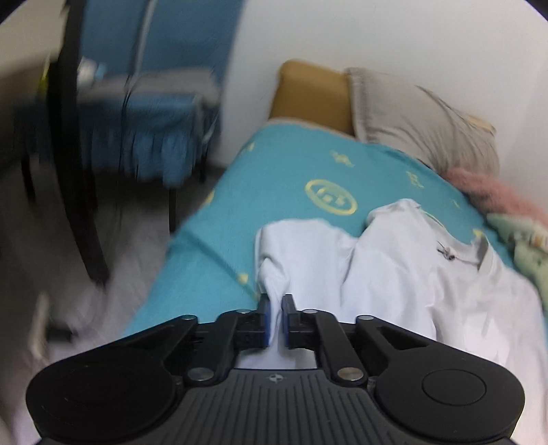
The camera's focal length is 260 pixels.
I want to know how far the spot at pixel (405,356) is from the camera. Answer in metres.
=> ~0.064 metres.
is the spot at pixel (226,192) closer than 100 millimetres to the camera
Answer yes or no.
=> No.
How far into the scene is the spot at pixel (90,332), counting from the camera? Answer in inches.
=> ~18.2 inches.
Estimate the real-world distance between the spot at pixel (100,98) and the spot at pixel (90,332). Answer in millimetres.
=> ~570 millimetres.
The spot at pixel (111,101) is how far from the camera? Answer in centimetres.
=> ~45.2 centimetres.
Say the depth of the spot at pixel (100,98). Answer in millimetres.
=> ~444 millimetres.
